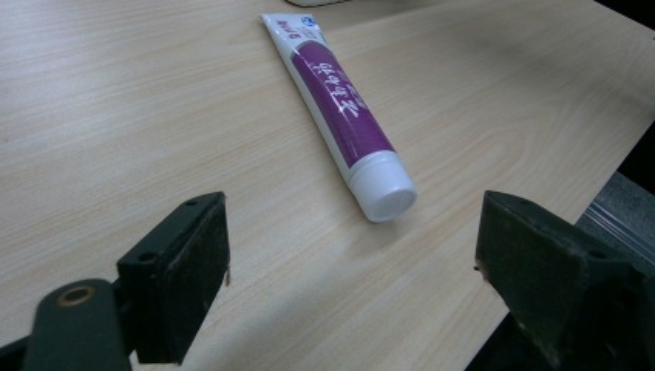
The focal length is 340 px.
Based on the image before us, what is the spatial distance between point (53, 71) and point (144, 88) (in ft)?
0.165

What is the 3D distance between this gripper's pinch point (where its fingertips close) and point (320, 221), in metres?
0.057

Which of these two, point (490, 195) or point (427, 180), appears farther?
point (427, 180)

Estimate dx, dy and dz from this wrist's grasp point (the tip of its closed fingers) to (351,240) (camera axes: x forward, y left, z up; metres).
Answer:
(0.052, -0.002, -0.019)

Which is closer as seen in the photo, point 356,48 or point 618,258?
point 618,258

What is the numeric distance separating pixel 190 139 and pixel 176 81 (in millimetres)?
51

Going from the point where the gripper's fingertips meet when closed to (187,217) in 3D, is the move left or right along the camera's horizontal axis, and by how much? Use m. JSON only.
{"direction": "left", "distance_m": 0.043}

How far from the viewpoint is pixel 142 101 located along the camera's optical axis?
193 millimetres

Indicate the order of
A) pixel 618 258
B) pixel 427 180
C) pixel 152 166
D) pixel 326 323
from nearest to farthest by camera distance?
pixel 618 258 < pixel 326 323 < pixel 152 166 < pixel 427 180

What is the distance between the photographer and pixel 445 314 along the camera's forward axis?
0.498 ft

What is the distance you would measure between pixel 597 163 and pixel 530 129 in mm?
52

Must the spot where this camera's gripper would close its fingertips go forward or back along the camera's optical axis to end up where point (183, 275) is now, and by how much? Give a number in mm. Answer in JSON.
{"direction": "back", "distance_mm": 44}

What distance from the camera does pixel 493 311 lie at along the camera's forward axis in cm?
15.7

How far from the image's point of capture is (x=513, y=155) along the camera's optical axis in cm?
23.1

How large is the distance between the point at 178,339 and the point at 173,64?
200 millimetres

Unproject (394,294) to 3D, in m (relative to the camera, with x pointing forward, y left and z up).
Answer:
(0.153, -0.031, -0.050)

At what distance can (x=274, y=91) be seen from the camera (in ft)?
0.725

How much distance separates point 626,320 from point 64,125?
0.227m

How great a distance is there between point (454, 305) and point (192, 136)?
0.160 m

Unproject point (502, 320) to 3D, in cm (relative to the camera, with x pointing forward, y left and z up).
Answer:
(15.5, -8.2, -6.3)

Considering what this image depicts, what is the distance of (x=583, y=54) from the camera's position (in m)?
0.359

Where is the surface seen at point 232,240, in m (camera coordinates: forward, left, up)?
(0.153, 0.043, -0.025)

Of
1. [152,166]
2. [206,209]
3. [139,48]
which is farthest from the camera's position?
[139,48]

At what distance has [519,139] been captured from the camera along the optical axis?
24.3 centimetres

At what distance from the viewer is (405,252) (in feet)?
0.549

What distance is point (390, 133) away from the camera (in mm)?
218

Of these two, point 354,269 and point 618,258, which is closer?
point 618,258
